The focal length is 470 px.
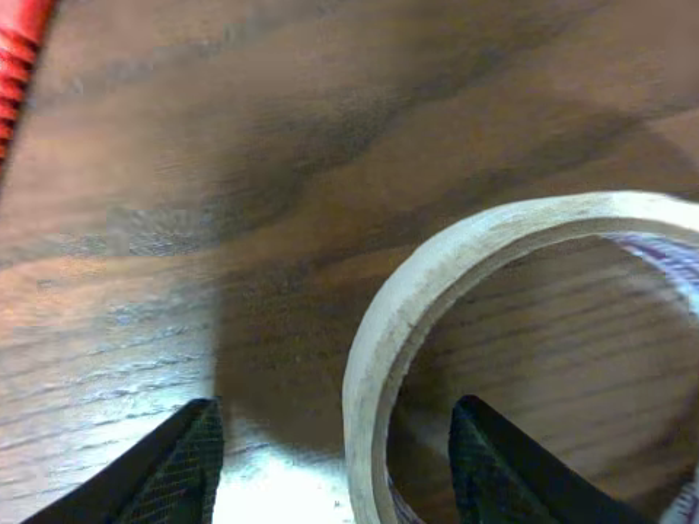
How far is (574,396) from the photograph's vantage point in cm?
10.5

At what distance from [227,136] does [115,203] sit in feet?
0.090

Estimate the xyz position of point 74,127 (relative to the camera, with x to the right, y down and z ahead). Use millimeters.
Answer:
(-57, -28, 95)

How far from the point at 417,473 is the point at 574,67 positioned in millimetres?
93

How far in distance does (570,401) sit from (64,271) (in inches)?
4.43

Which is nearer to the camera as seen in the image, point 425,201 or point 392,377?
point 392,377

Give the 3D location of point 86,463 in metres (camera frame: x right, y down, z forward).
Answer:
(-0.058, 0.044, 0.101)

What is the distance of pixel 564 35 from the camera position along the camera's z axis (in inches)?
3.87

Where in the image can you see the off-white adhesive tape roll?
[370,363]

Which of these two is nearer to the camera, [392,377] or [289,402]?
[392,377]

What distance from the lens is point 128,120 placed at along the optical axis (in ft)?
0.313

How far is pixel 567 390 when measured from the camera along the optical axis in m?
0.105

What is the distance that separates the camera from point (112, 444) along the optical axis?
0.101 metres

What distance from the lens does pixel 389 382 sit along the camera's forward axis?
2.98 inches

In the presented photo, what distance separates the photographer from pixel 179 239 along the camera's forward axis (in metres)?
0.098

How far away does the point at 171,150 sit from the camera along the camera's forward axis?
0.096m

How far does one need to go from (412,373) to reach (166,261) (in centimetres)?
5.8

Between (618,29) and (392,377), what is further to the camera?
(618,29)
